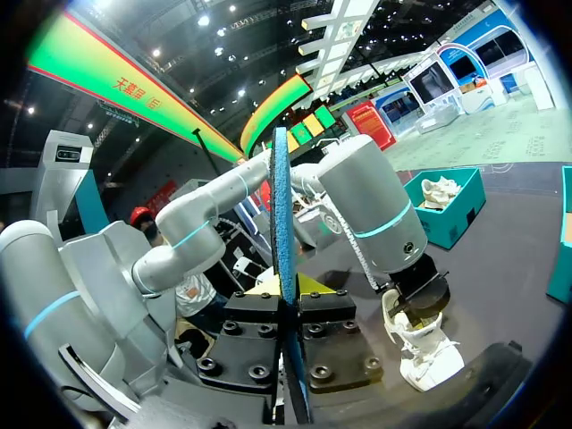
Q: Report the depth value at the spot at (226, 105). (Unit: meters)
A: 6.5 metres
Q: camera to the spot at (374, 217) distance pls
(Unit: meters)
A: 0.2 metres
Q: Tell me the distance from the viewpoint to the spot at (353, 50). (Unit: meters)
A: 5.7 metres
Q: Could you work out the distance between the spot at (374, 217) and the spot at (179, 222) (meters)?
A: 0.4 metres
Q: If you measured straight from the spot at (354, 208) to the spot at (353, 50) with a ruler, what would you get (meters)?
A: 9.0 metres
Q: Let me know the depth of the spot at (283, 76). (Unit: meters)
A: 6.5 metres
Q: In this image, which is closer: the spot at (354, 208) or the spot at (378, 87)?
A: The spot at (354, 208)
